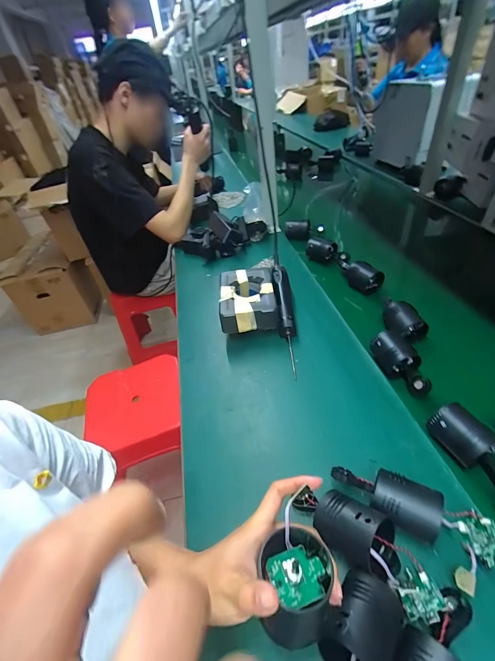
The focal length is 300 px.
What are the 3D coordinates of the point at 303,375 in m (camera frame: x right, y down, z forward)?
(0.099, 0.079, 0.533)

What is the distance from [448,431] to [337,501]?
18.4cm

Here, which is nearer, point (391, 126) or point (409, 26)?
point (391, 126)

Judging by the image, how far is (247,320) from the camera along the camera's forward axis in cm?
57.7

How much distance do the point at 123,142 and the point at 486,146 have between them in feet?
4.051

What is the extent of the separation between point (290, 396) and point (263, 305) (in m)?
0.182

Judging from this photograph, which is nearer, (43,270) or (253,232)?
(253,232)

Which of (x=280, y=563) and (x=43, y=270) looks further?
(x=43, y=270)

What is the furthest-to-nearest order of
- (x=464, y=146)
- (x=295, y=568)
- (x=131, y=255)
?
(x=131, y=255) > (x=464, y=146) > (x=295, y=568)

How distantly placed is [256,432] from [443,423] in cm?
25.7

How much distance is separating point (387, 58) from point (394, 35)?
145 millimetres

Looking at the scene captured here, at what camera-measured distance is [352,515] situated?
313 millimetres

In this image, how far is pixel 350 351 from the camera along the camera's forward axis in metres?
0.549

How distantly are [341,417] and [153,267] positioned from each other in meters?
1.161

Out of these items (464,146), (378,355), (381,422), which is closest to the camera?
(381,422)

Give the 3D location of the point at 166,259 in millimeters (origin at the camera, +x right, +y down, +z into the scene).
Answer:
(-319, -277, 1189)

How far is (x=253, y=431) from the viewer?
1.540 ft

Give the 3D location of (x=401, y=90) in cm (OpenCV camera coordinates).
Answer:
(62.5, -97.6, 122.9)

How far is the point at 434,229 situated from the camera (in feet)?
3.782

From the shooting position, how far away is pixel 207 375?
22.17 inches

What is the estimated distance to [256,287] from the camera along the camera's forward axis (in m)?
0.641

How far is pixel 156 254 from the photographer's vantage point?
128.7cm

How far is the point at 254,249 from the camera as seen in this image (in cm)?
91.6
